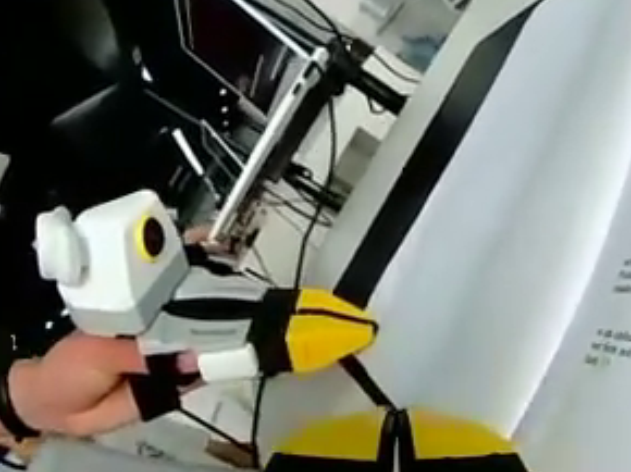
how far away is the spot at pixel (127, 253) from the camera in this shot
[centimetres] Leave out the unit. 23.1
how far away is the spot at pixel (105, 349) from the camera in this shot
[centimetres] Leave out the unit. 24.4
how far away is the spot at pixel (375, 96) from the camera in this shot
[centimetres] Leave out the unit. 70.6
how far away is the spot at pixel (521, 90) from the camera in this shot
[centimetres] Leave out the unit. 24.2
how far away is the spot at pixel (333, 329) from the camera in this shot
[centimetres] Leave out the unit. 24.2
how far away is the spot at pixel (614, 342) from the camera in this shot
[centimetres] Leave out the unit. 9.1
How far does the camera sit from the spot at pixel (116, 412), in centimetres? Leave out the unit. 26.2
